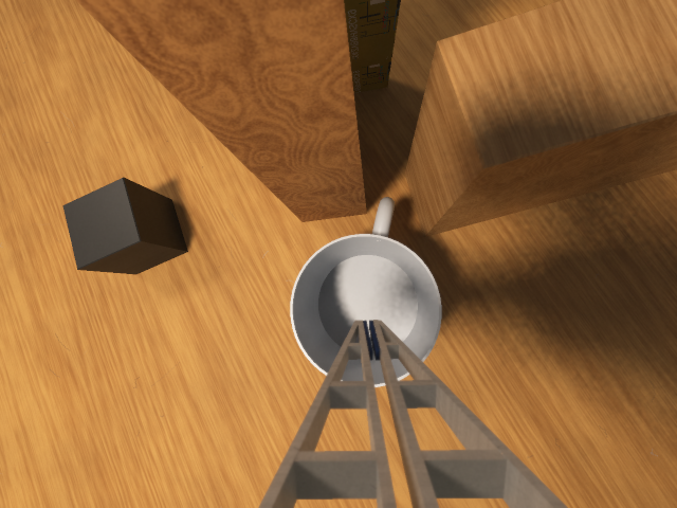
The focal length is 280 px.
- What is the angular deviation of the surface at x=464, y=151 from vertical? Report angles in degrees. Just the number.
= 0
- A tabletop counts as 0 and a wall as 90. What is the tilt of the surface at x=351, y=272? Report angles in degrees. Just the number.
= 0
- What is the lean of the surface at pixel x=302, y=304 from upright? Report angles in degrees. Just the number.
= 1
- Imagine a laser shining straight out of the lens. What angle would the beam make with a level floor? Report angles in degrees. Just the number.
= 79
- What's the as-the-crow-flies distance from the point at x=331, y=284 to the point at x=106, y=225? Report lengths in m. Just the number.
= 0.168
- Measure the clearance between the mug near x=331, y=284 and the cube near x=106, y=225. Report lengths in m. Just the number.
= 0.119
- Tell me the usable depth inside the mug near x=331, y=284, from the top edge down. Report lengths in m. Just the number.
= 0.064
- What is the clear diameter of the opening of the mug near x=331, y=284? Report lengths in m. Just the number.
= 0.081
